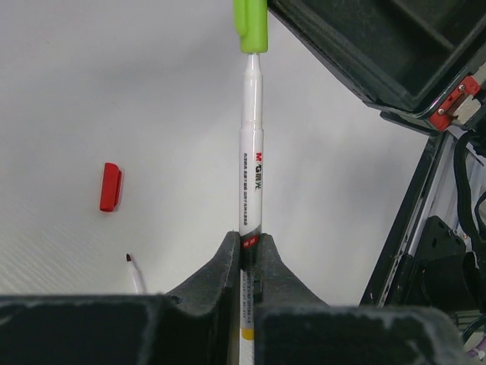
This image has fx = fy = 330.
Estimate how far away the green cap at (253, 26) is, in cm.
11.7
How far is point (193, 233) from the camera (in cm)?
30.1
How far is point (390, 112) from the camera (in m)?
0.155
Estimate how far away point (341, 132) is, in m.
0.442
